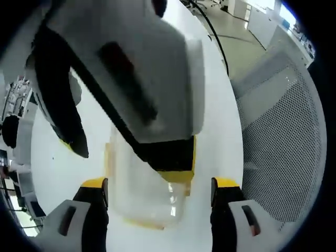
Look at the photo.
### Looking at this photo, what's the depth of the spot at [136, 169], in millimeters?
200 millimeters.

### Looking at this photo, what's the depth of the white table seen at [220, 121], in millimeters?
195 millimeters.

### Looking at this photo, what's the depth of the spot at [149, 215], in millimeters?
173 millimeters.

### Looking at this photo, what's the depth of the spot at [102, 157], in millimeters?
218 millimeters.

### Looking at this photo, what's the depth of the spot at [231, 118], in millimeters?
192 millimeters.

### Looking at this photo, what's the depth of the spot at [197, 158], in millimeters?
187 millimeters.

